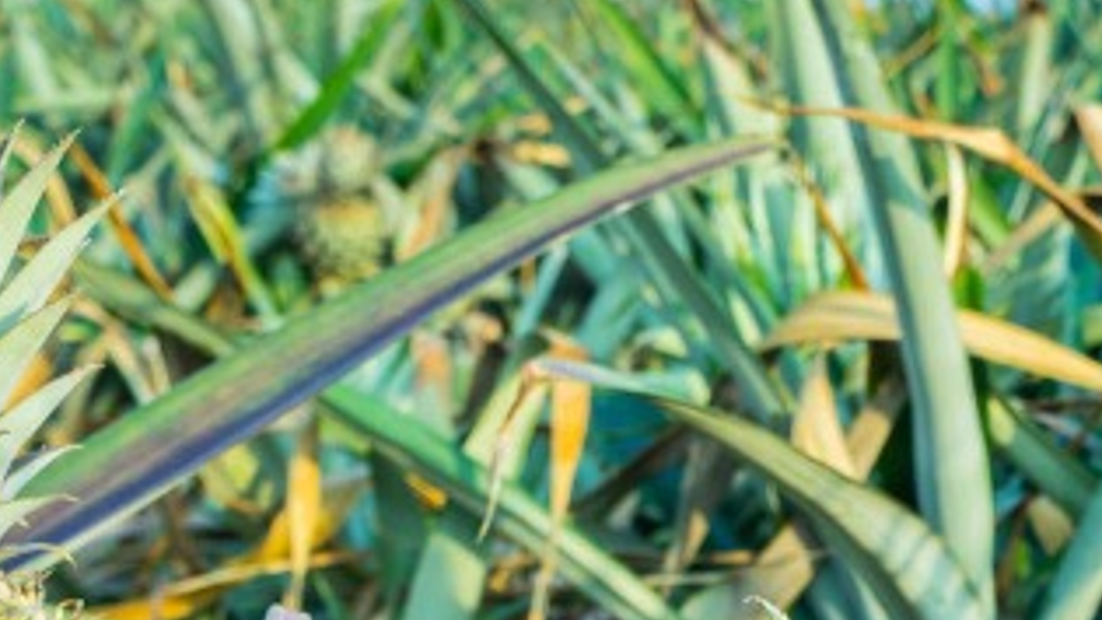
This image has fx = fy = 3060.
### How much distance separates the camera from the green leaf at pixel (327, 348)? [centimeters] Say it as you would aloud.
one hundred five centimetres

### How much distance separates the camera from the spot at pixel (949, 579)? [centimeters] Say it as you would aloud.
one hundred seventeen centimetres

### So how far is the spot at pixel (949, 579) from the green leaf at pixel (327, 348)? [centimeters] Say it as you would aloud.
twenty-six centimetres

